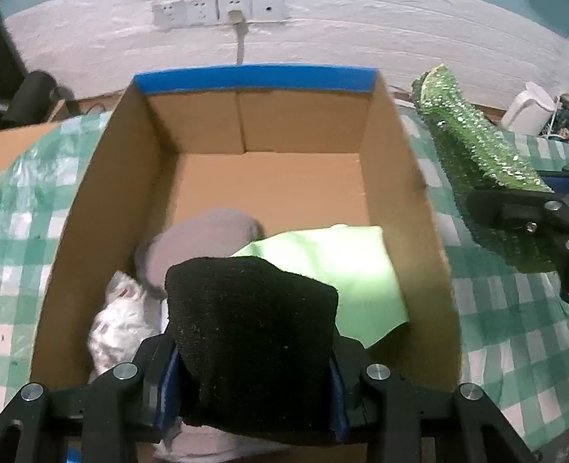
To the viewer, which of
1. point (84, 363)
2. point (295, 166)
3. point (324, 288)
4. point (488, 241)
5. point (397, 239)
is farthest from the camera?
point (295, 166)

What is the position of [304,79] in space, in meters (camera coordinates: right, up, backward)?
(0.019, 0.130, -0.259)

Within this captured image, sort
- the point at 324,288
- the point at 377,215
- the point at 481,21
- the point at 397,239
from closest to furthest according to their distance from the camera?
1. the point at 324,288
2. the point at 397,239
3. the point at 377,215
4. the point at 481,21

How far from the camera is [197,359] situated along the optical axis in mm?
83

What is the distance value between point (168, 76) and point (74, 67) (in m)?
0.81

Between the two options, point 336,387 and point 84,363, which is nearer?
point 336,387

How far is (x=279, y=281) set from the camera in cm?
9.5

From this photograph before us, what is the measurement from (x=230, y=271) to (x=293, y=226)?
0.694 ft

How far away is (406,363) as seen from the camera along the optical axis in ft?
0.64

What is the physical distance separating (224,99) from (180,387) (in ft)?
0.85

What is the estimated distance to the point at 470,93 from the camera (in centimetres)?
88.8

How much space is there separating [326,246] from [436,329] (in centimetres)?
11.0

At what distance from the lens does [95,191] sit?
205mm

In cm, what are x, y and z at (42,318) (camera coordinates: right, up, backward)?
(-13.5, -5.1, -14.1)

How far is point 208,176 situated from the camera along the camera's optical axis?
32.8cm

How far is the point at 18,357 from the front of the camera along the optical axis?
0.22 meters

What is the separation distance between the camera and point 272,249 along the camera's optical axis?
23.9cm

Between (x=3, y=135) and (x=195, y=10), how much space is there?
22.35 inches

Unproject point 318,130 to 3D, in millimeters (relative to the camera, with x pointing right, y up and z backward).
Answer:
(36, 101, -313)

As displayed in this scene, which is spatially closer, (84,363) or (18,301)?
(84,363)

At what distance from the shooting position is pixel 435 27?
0.69 m

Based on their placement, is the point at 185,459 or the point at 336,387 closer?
the point at 336,387

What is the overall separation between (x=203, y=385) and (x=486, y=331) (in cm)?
28.1
